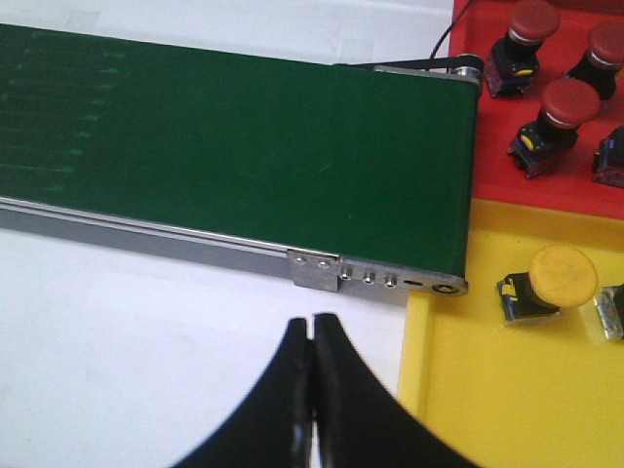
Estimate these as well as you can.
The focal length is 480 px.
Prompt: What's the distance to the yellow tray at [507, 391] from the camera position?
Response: Approximately 12.9 inches.

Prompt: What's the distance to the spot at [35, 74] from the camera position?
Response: Approximately 14.5 inches.

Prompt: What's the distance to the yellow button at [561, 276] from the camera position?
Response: Approximately 11.1 inches.

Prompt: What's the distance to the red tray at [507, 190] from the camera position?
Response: Approximately 14.0 inches.

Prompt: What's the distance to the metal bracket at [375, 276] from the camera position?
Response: Approximately 12.0 inches.

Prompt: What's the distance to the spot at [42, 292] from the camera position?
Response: Approximately 14.7 inches.

